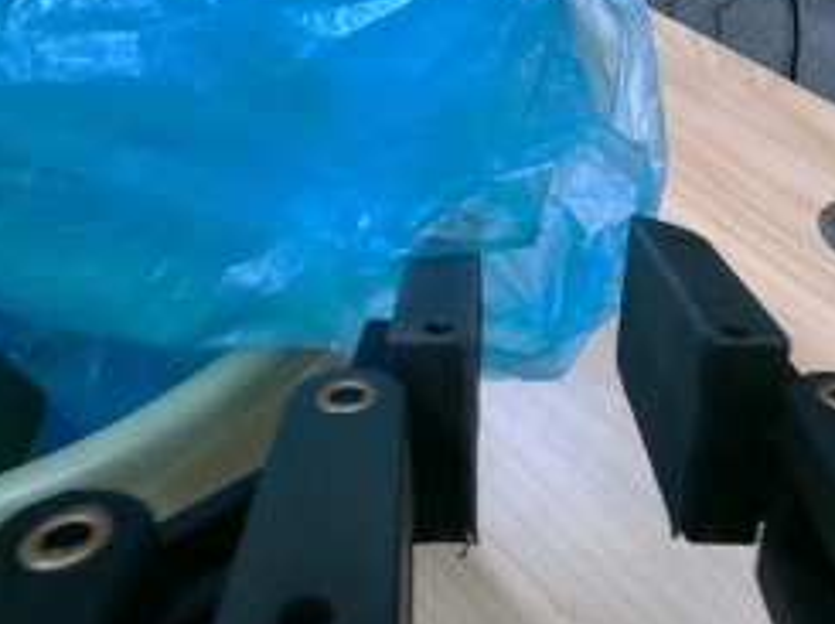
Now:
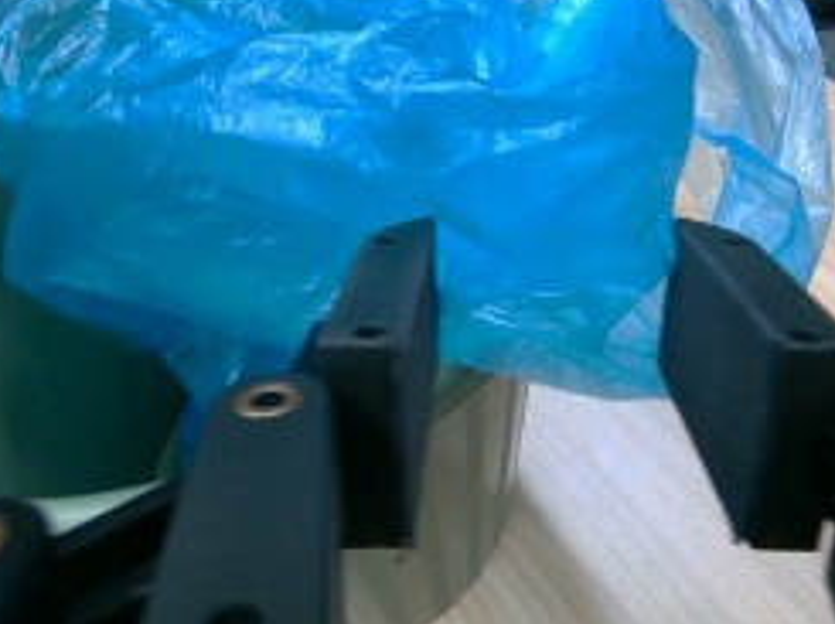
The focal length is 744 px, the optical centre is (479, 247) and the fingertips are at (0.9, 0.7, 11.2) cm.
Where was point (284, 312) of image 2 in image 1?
[129, 301]
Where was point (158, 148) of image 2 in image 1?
out of view
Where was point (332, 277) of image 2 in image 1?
[183, 262]
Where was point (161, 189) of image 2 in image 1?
out of view
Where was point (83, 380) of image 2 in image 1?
out of view
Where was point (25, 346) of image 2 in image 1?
out of view
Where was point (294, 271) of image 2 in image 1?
[138, 257]
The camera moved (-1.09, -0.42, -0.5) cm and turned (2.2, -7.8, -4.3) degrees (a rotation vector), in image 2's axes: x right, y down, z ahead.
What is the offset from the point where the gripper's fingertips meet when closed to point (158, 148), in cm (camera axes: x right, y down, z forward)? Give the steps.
Match in image 1: out of view, so can't triangulate
Estimated depth ≈ 14.4 cm
Right of the camera = (x − centre x) × depth ÷ focal length = (158 − 479) × 14.4 ÷ 744 = -6.2 cm
Down from the camera = (y − centre y) × depth ÷ focal length = (148 − 247) × 14.4 ÷ 744 = -1.9 cm
From the fingertips = (right, down, depth) − fingertips = (-6.2, -1.9, 14.4) − (0.9, 0.7, 11.2) = (-7.1, -2.6, 3.2) cm
Would closing now pinch that exact spot? no
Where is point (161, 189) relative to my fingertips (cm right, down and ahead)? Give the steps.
Match in image 1: out of view, so can't triangulate
Estimated depth ≈ 14.9 cm
Right of the camera = (x − centre x) × depth ÷ focal length = (161 − 479) × 14.9 ÷ 744 = -6.4 cm
Down from the camera = (y − centre y) × depth ÷ focal length = (189 − 247) × 14.9 ÷ 744 = -1.2 cm
From the fingertips = (right, down, depth) − fingertips = (-6.4, -1.2, 14.9) − (0.9, 0.7, 11.2) = (-7.3, -1.9, 3.7) cm
Would closing now pinch that exact spot? no
